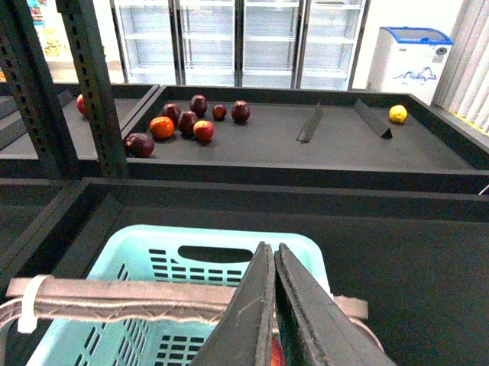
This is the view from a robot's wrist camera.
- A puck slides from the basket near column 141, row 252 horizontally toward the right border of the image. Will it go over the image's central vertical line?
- yes
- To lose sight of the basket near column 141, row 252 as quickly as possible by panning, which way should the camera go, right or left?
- right
